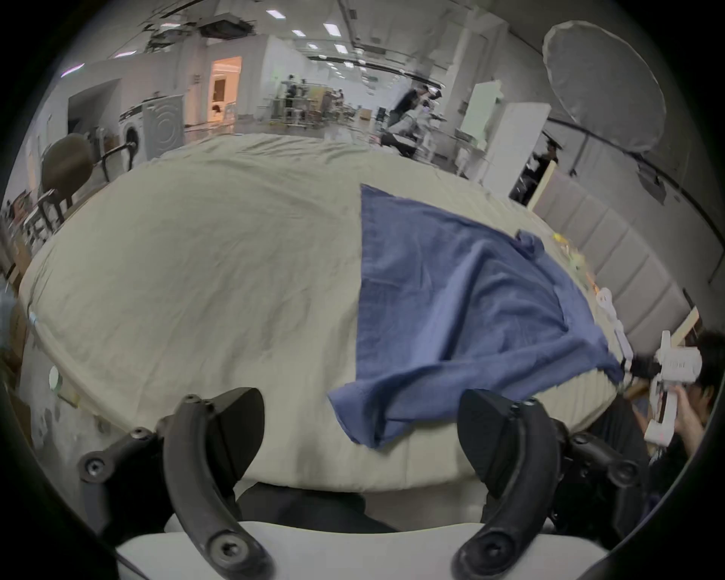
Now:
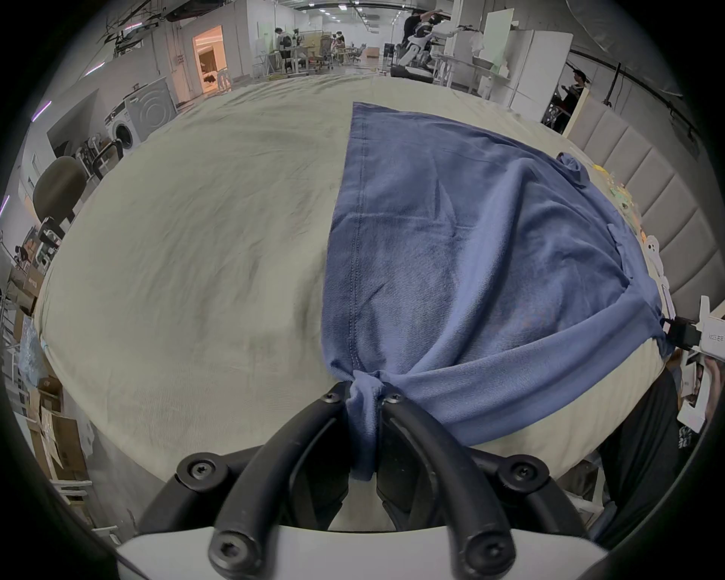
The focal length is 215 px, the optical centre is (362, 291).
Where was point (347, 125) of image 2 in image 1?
[357, 206]
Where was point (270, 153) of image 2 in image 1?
[303, 219]
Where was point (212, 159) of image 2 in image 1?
[249, 208]
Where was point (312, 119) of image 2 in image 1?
[330, 194]
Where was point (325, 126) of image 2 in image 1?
[341, 204]
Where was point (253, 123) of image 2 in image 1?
[279, 182]
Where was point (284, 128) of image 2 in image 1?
[308, 197]
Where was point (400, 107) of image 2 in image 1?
[394, 191]
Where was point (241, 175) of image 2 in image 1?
[281, 232]
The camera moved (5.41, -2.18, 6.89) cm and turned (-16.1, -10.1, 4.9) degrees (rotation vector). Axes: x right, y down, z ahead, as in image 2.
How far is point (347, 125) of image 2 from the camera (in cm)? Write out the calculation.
Match in image 1: (357, 206)
Lens distortion: too large to triangulate
Estimated depth ≈ 23.4 cm
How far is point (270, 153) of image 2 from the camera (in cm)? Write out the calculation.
Match in image 1: (303, 219)
Lens distortion: too large to triangulate
Estimated depth ≈ 19.3 cm
